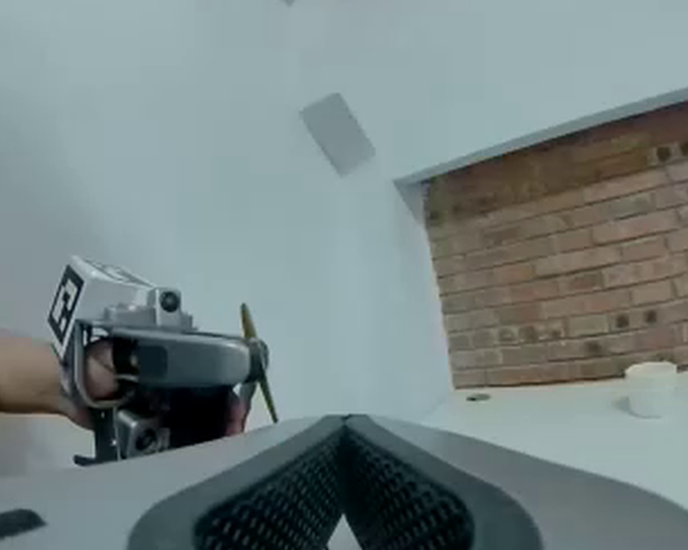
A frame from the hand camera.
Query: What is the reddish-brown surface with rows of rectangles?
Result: A brick wall
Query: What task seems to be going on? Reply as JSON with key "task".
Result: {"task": "a person holding up a handheld device fitted with cameras and a marker"}
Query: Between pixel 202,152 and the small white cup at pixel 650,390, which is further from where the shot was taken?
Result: Pixel 202,152
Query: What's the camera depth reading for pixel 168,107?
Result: 64.5 cm
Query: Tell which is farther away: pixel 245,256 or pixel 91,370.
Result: Pixel 245,256
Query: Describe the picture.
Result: Seen past a gripper's dark textured fingers, a hand holds a grey device with cameras and a black-and-white marker, with a white cup on a pale surface and a brick wall to the right.
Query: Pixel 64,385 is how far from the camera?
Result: 21.4 cm
